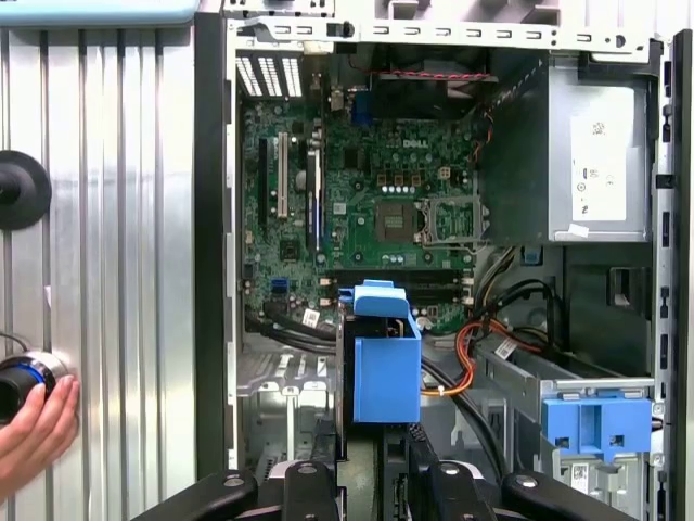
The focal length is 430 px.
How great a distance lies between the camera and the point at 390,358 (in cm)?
13.6

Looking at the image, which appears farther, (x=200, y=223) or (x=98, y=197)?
(x=98, y=197)

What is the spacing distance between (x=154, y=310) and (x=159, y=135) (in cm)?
18.9

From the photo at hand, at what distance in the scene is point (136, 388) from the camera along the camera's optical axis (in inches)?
18.11

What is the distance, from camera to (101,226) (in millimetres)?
456

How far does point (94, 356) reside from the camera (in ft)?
1.50

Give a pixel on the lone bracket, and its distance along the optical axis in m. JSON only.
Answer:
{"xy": [598, 424], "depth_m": 0.315}

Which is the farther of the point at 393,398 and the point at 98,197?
the point at 98,197

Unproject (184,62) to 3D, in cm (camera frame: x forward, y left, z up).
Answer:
(46.0, 17.6, 21.9)

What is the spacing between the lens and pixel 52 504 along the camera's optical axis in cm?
45.6

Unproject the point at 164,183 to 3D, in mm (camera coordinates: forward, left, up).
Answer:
(460, 197, 88)

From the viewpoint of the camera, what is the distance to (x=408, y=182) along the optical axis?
1.492 feet

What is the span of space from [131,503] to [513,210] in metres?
0.50

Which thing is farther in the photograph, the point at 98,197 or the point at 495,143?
the point at 98,197

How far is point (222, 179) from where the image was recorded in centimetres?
29.3

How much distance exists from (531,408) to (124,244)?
425 millimetres

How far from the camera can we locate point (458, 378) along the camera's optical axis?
0.44 meters

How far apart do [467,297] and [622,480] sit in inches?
7.78
